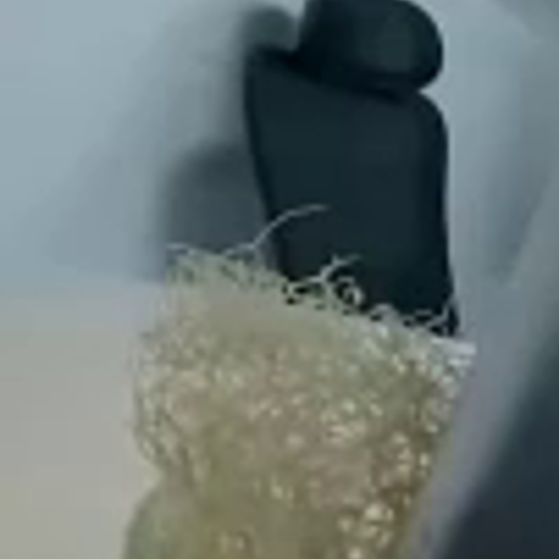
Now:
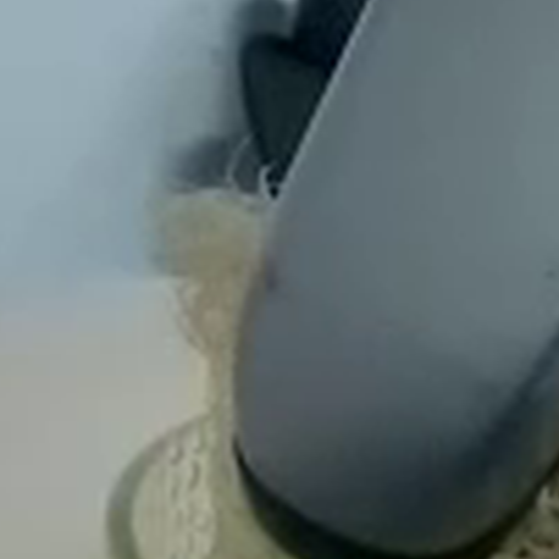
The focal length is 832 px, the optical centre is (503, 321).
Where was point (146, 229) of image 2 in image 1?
[141, 237]
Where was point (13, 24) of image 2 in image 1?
[20, 21]
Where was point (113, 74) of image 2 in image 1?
[116, 77]
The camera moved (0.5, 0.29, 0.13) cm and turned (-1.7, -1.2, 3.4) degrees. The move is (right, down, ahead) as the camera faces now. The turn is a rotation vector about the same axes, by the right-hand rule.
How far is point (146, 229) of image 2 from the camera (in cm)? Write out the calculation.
In image 1: (141, 237)
Lens distortion: too large to triangulate
Depth ≈ 97.1 cm
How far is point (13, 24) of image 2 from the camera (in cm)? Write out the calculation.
In image 1: (20, 21)
Lens distortion: too large to triangulate
Depth ≈ 73.4 cm
